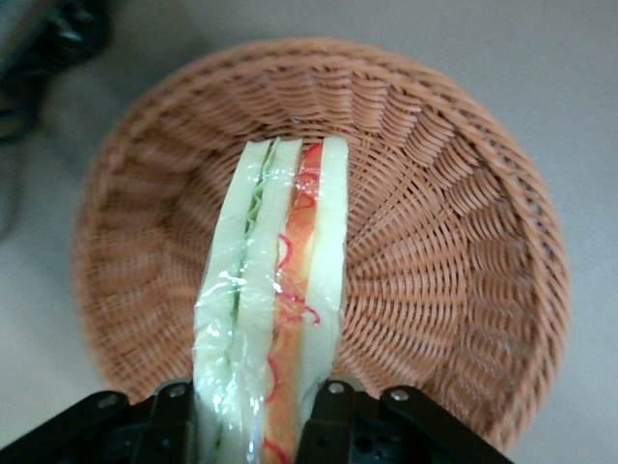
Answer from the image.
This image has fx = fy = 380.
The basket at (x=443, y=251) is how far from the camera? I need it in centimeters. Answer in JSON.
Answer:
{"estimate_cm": 23.0}
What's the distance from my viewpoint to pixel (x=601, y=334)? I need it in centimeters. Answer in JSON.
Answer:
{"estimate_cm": 23.8}
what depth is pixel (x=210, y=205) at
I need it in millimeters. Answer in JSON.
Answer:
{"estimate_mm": 252}
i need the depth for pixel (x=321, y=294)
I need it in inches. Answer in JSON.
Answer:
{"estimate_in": 5.4}
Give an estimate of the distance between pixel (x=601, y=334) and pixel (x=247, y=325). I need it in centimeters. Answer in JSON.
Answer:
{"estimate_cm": 23.7}
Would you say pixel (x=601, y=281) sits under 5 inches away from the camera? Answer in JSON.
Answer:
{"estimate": false}
